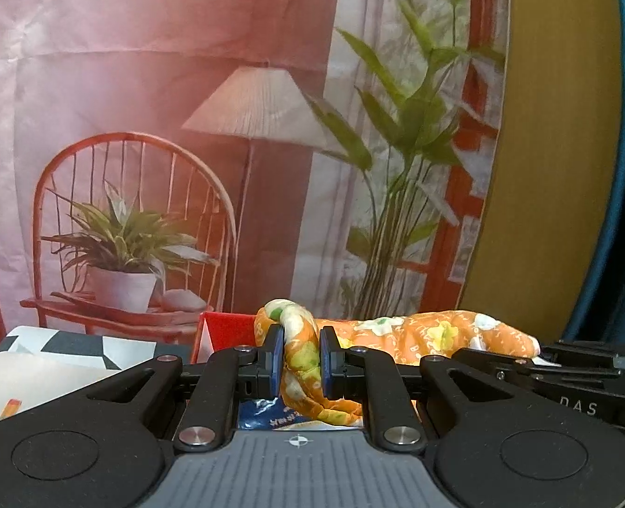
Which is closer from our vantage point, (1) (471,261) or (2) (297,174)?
(2) (297,174)

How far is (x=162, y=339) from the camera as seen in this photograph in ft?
2.120

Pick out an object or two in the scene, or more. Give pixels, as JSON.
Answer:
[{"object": "orange floral cloth", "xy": [422, 337]}]

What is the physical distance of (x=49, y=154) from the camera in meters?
0.474

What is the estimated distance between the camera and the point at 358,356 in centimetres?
10.5

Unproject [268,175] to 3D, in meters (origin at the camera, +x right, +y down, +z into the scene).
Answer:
(-0.075, -0.134, 0.584)

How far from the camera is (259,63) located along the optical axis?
51.0 cm

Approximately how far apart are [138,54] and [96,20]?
0.118 metres

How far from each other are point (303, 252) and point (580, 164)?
0.633m

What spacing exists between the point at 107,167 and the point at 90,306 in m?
0.284

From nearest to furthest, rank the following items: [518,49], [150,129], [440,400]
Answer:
[440,400] → [150,129] → [518,49]

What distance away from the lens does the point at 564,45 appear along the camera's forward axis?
50.8cm

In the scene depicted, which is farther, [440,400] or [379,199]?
[379,199]

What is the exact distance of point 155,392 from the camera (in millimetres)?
73

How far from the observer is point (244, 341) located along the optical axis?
15.87 inches

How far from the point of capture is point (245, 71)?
0.510 metres

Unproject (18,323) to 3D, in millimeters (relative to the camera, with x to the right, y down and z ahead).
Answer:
(-653, 159, 559)

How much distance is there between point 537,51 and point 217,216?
760mm
